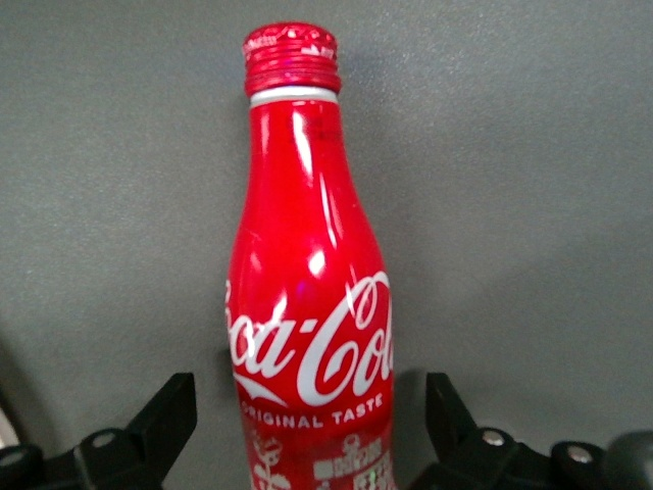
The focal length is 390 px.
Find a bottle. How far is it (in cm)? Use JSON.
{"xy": [309, 311], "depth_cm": 10.2}
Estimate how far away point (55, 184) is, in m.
0.15
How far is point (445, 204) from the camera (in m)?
0.15
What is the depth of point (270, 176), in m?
0.11
